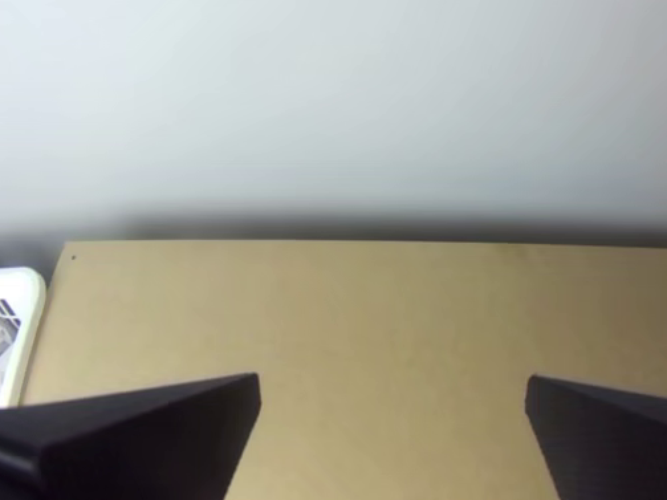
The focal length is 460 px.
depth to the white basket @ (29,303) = 18 inches
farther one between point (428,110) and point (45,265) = point (45,265)
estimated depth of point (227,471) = 4 inches
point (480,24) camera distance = 18 inches
